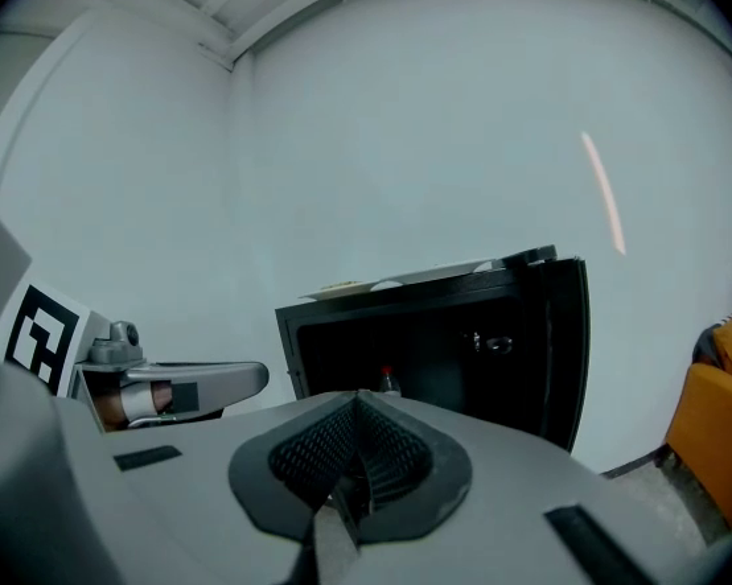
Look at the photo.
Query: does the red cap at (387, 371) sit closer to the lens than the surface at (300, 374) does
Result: nope
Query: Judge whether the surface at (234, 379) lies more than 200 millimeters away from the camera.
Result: nope
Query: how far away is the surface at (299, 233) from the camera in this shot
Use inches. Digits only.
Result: 27.5
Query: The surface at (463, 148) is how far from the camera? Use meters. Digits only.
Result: 0.479
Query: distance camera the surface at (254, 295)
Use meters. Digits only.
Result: 0.789
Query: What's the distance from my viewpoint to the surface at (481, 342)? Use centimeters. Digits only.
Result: 26.2
